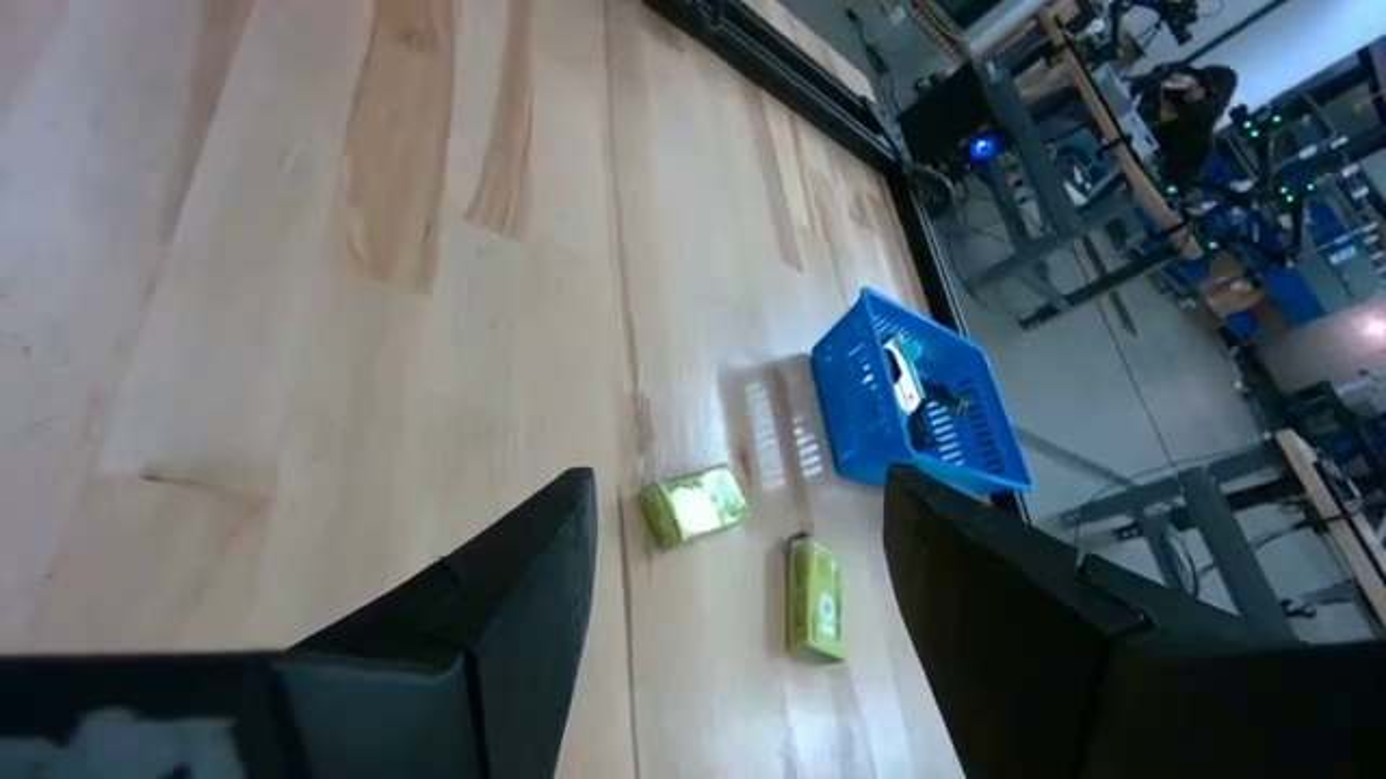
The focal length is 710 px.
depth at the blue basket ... 42.8 cm.
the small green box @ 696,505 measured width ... 2.6 cm.
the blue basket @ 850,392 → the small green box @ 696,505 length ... 15.6 cm.
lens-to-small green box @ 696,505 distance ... 31.3 cm.
